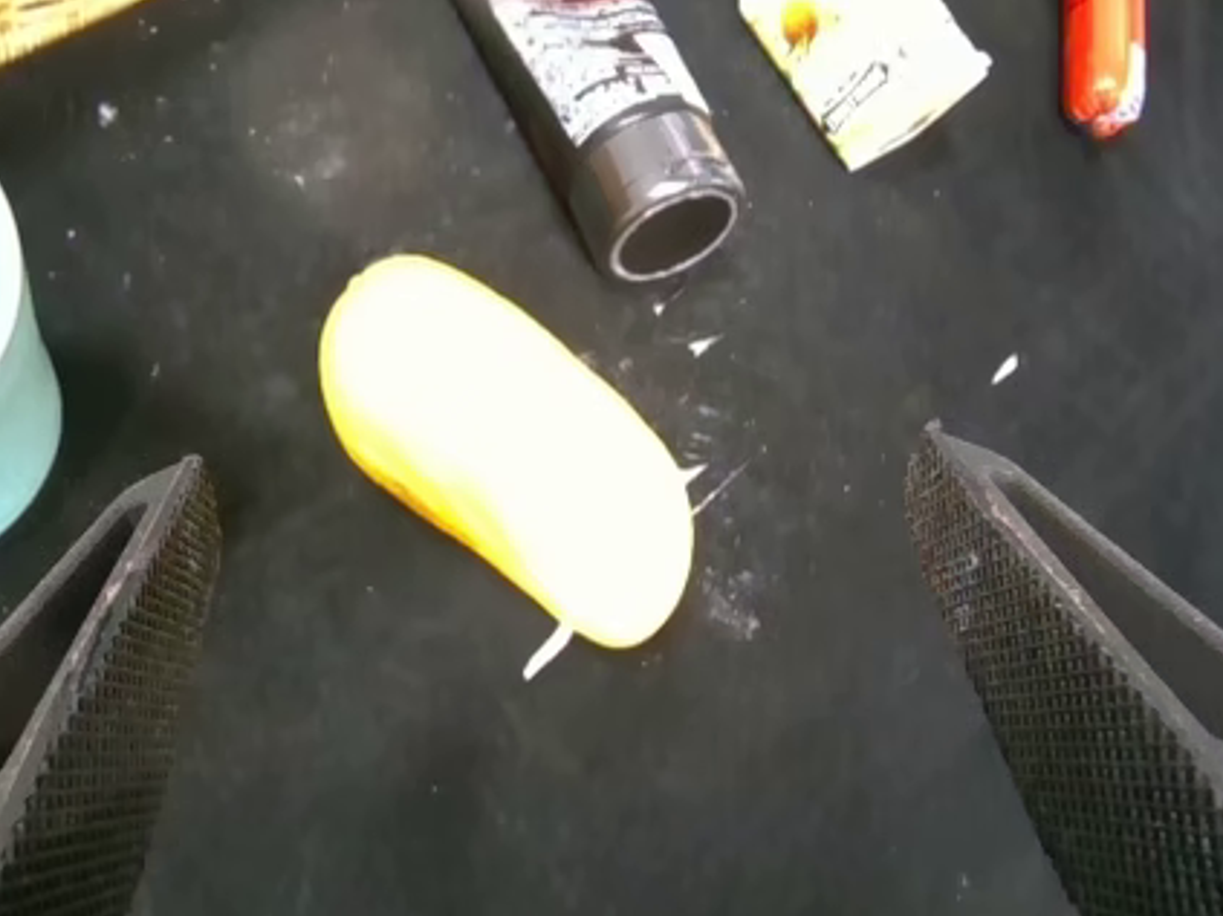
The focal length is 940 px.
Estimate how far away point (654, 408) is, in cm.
29.8
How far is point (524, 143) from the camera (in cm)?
30.8
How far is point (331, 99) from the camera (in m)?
0.290
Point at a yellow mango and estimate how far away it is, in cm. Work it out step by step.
Position in the image: (492, 434)
Endpoints: (334, 310), (687, 576)
Apparent span = sqrt((687 - 334)^2 + (576 - 310)^2) = 442 px
True span: about 11.5 cm
Depth = focal length * true span / apparent span = 940 * 11.5 / 442 = 24.5 cm
